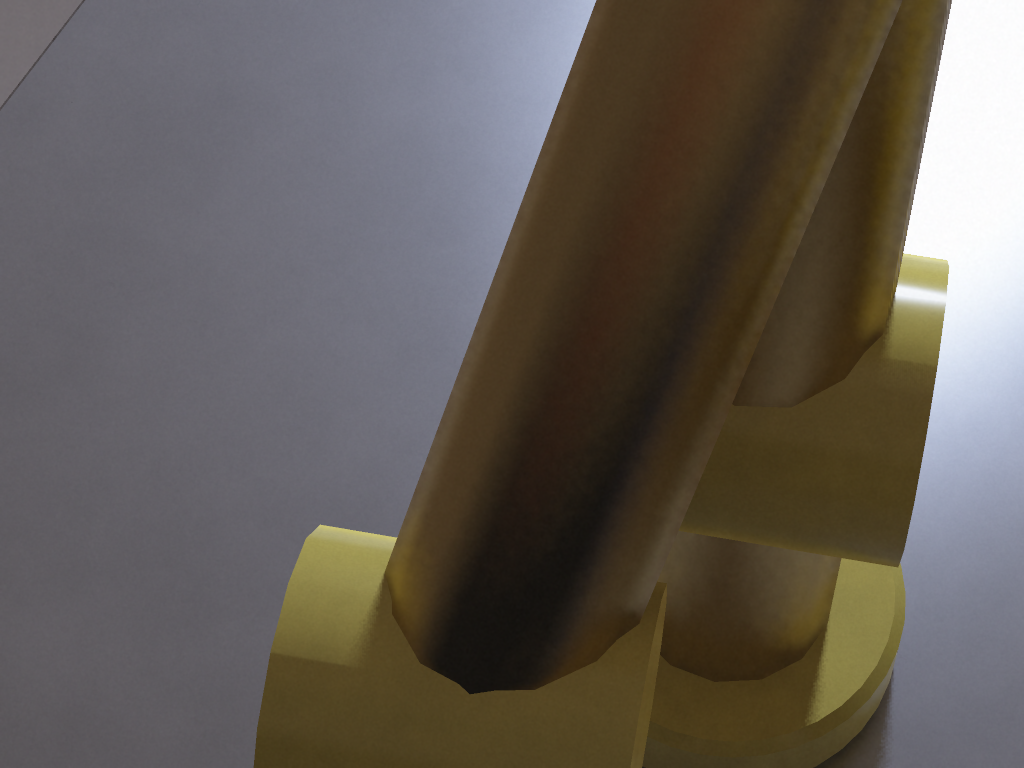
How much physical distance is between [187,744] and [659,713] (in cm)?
16.5

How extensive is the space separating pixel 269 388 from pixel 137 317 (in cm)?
6.0

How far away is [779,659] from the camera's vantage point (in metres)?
0.931

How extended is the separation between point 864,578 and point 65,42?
1.296ft

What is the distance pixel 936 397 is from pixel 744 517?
0.792ft

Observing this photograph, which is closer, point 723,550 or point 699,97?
point 699,97

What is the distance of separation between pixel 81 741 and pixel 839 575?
268 millimetres

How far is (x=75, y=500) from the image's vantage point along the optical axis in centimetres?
101.4

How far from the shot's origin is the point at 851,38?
0.667m

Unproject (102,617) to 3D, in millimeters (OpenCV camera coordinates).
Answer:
(-145, 83, 991)

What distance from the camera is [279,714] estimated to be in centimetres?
74.7

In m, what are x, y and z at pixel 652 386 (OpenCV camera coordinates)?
(0.035, 0.001, 0.702)

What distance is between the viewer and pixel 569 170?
0.693m

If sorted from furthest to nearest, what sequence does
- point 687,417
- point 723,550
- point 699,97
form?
point 723,550 → point 687,417 → point 699,97

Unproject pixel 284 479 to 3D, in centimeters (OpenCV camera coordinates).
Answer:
(-8.3, 3.5, 101.8)

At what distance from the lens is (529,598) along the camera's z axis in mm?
730

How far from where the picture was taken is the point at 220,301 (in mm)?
1056

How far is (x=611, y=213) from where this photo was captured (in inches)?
26.99

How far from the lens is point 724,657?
92.1cm

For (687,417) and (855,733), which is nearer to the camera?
(687,417)

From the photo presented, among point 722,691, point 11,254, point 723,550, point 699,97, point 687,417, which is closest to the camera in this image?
point 699,97

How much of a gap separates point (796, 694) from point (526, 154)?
262 millimetres
